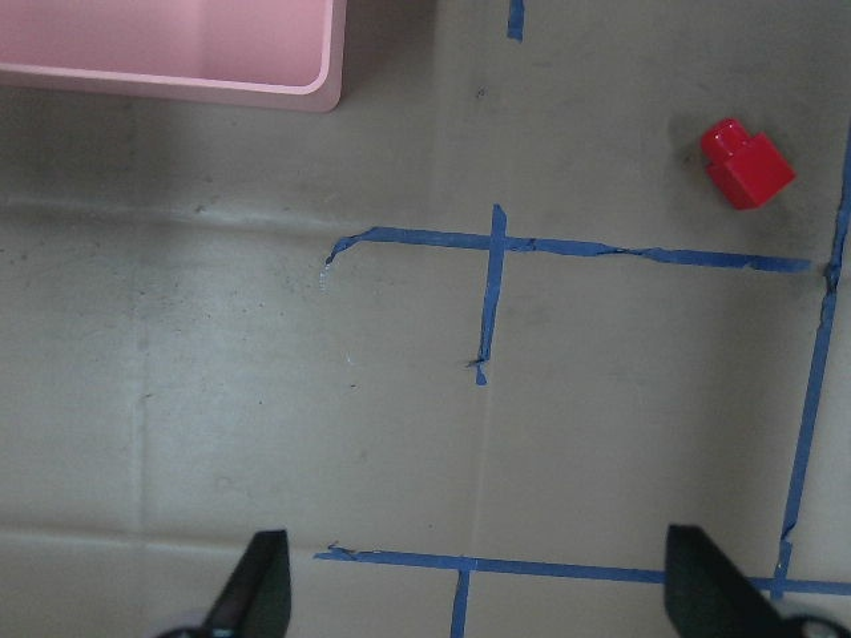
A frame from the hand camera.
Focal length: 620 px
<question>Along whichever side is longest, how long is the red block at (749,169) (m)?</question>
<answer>0.059 m</answer>
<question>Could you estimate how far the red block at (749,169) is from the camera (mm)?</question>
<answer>394 mm</answer>
